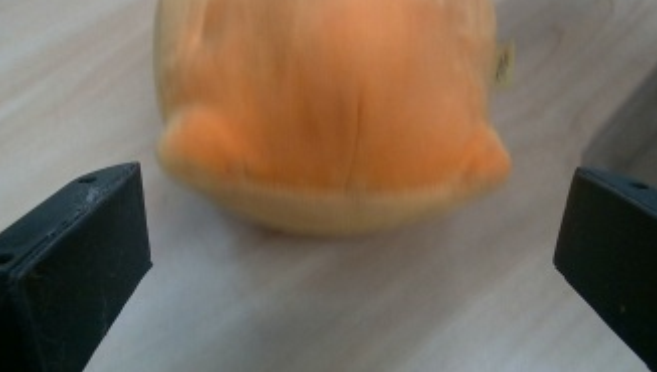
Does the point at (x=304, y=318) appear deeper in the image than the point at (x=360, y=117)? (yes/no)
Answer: Yes.
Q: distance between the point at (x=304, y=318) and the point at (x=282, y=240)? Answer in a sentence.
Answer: The estimated distance from the point at (x=282, y=240) to the point at (x=304, y=318) is 34 mm.
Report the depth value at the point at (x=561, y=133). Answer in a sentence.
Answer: The camera is separated from the point at (x=561, y=133) by 212 mm.
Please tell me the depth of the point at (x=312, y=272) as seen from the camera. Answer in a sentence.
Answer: The photo places the point at (x=312, y=272) at a depth of 183 mm.
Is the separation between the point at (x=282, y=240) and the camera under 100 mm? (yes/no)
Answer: No.
